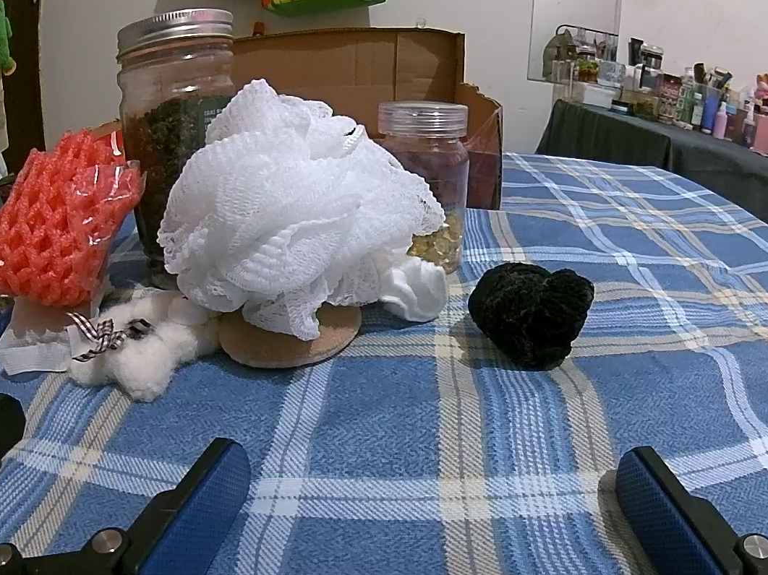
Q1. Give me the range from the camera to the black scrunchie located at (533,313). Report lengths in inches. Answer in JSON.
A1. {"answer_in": 5.5}

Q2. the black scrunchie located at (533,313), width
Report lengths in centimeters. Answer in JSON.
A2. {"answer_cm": 4.0}

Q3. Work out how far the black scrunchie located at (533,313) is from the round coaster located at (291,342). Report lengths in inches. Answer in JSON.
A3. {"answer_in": 3.2}

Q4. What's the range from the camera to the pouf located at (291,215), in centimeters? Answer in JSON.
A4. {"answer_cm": 12.2}

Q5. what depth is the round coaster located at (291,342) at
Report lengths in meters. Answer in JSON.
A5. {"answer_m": 0.145}

